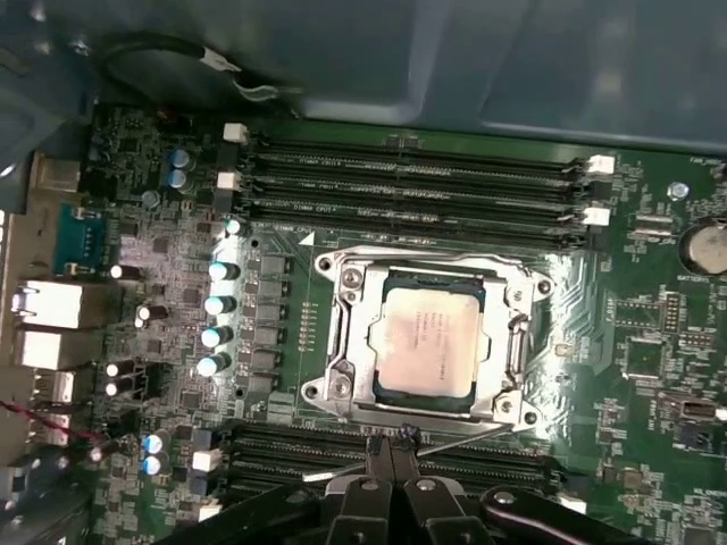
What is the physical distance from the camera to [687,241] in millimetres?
188

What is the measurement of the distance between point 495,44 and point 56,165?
0.560 ft

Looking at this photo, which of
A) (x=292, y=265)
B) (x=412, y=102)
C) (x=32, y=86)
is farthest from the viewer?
(x=292, y=265)

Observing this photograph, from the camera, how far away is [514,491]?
105 millimetres

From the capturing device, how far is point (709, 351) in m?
0.190

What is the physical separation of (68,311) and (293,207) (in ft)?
0.324

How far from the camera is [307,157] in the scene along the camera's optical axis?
0.199m

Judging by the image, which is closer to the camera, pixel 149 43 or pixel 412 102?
pixel 149 43

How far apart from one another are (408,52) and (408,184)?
0.198 feet

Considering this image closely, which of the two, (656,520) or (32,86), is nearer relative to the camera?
(32,86)

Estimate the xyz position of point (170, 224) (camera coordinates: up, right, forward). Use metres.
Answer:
(0.025, -0.086, 0.203)

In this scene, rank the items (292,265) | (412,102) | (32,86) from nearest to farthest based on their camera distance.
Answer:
(32,86)
(412,102)
(292,265)

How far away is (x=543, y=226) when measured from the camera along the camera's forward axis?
0.191 m

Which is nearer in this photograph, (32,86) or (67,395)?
(32,86)

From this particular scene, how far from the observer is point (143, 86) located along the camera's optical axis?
0.582 feet

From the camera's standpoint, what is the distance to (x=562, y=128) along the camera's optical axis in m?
0.185

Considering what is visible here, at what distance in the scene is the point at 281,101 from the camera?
191 millimetres

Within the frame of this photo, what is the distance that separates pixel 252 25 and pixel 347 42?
0.029m

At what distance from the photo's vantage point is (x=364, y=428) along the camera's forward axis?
0.195m

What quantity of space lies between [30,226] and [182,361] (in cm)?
8.1

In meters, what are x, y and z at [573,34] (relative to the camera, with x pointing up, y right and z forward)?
(0.066, 0.057, 0.121)

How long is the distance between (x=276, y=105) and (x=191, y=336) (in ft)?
0.356

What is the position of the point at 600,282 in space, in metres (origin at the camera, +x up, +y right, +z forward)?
(-0.001, 0.103, 0.193)
